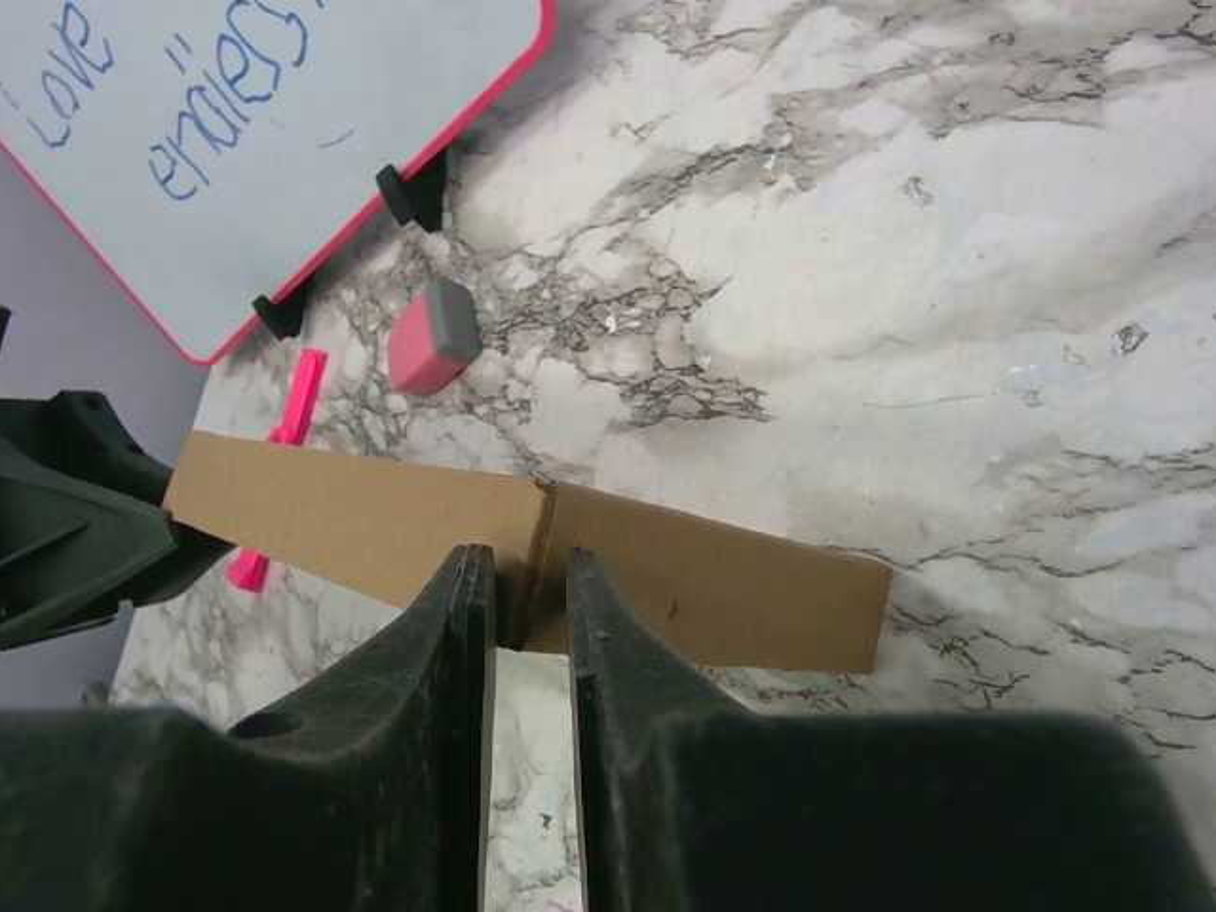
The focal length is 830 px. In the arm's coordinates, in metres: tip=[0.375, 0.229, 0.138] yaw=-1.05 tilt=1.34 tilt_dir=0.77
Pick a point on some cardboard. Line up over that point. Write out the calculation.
Cardboard: at (757, 599)
Where the gripper would land: (707, 603)
Error right in the image: about 0.004 m
Error up in the image: about 0.002 m
Image right, in the arm's axes = (cos(yaw), sin(yaw)) = (cos(-1.05), sin(-1.05)) = (0.498, -0.867)
Image up, in the arm's axes = (-sin(yaw), cos(yaw)) = (0.867, 0.498)
Move = error right * image right + error up * image up = 0.004 * (0.498, -0.867) + 0.002 * (0.867, 0.498) = (0.004, -0.002) m
Goal = tip + move = (0.375, 0.229) + (0.004, -0.002) = (0.379, 0.227) m
Distance to move = sqrt(0.004^2 + (-0.002)^2) = 0.004 m
Lined up already (within 0.02 m)? 0.004 < 0.02, so yes
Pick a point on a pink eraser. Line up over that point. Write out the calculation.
Pink eraser: at (432, 346)
Where the gripper would land: (707, 603)
Error right in the image: about -0.183 m
Error up in the image: about 0.155 m
Image right, in the arm's axes = (cos(yaw), sin(yaw)) = (cos(-1.05), sin(-1.05)) = (0.498, -0.867)
Image up, in the arm's axes = (-sin(yaw), cos(yaw)) = (0.867, 0.498)
Move = error right * image right + error up * image up = -0.183 * (0.498, -0.867) + 0.155 * (0.867, 0.498) = (0.043, 0.236) m
Goal = tip + move = (0.375, 0.229) + (0.043, 0.236) = (0.418, 0.465) m
Distance to move = sqrt(0.043^2 + 0.236^2) = 0.240 m
Lined up already (within 0.02 m)? 0.240 >= 0.02, so no
